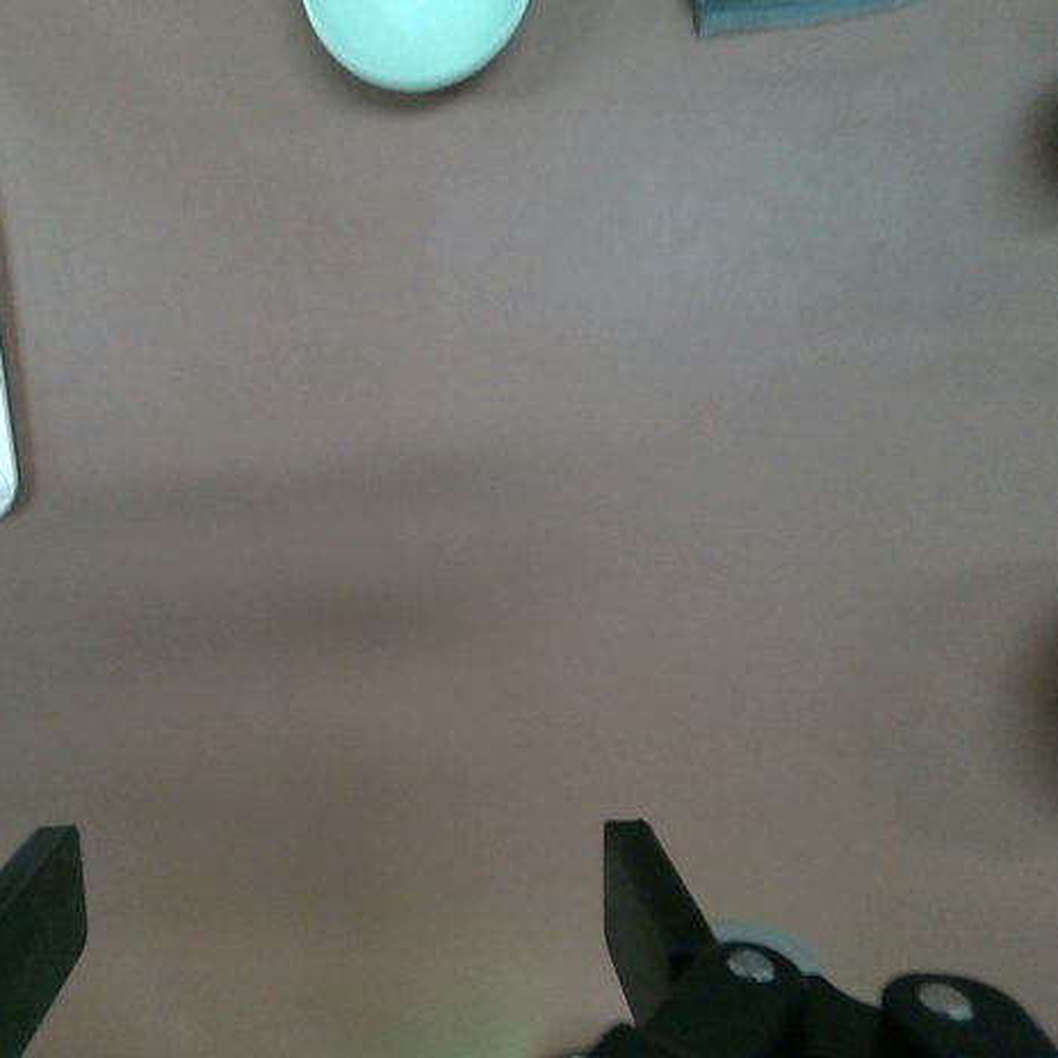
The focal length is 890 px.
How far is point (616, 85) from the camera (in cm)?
52.9
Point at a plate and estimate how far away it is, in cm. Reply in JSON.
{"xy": [407, 26], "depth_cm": 53.7}
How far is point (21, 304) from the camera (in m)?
0.622
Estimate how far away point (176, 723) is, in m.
0.668
